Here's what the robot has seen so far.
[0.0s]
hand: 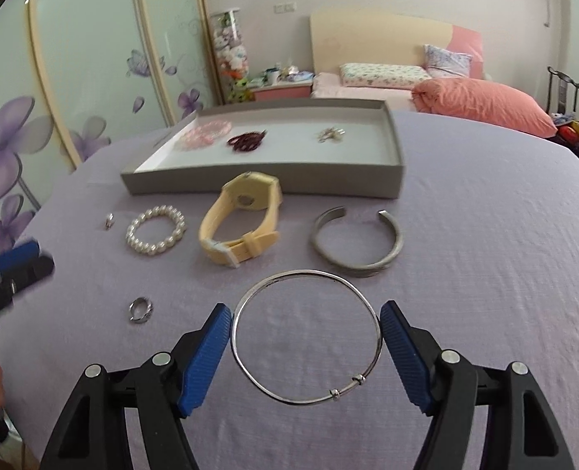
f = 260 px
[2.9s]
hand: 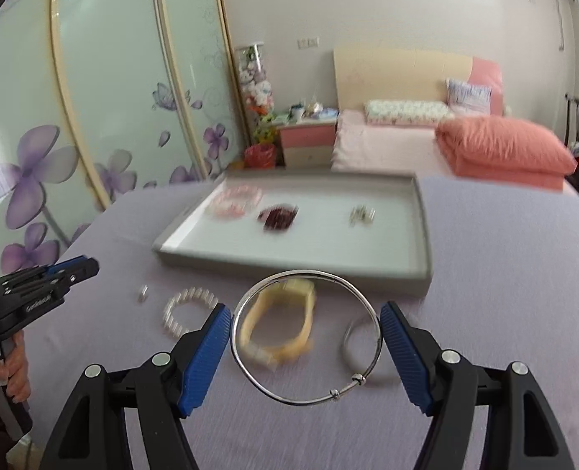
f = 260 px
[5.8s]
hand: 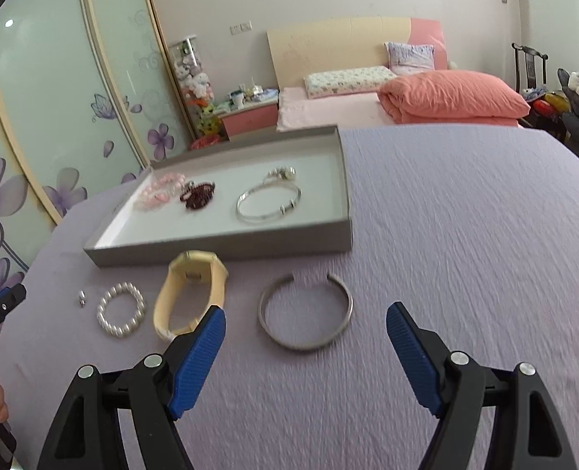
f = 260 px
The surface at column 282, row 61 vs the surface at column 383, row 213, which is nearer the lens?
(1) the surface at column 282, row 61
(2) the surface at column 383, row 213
2
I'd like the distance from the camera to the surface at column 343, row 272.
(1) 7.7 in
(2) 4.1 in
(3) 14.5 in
1
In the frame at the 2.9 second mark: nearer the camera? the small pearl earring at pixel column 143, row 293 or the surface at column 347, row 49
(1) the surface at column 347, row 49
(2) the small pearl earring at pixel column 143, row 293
2
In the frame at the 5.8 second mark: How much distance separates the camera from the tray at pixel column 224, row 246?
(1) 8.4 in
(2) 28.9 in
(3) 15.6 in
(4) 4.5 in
1
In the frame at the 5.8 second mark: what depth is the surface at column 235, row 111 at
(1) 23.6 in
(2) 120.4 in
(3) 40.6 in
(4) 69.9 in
4
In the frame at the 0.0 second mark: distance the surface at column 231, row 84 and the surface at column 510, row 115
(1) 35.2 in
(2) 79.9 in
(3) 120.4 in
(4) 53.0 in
2
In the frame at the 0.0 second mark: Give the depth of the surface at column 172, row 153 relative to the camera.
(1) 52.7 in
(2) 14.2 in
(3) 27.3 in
2
